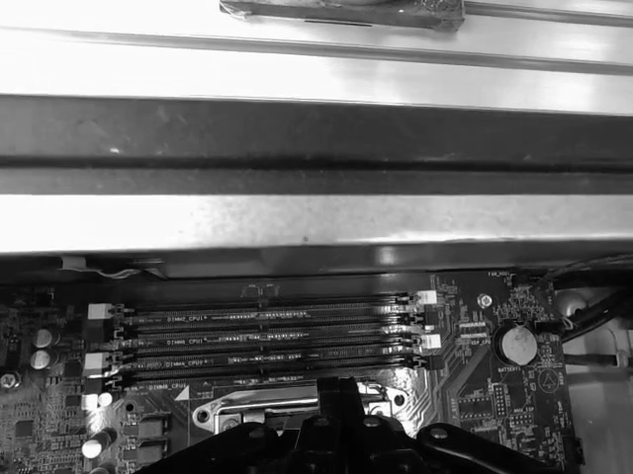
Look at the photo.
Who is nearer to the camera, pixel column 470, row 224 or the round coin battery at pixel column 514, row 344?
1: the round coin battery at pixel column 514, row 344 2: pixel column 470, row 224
2: pixel column 470, row 224
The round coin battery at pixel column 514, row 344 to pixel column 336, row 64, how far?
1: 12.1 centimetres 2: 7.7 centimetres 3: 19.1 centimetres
3: 19.1 centimetres
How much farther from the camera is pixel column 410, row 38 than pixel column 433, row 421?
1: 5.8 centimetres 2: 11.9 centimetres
1: 5.8 centimetres
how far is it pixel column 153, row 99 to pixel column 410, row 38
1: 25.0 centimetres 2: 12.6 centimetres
1: 25.0 centimetres
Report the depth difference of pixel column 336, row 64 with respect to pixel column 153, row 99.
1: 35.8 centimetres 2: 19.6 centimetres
2: 19.6 centimetres
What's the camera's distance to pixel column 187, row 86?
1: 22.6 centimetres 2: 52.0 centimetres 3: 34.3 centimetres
1: 22.6 centimetres
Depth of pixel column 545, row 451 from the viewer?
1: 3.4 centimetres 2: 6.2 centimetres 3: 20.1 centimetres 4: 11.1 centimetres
3: 20.1 centimetres
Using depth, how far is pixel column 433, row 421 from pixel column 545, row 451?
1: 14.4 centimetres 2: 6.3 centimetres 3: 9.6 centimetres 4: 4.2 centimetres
2: 6.3 centimetres
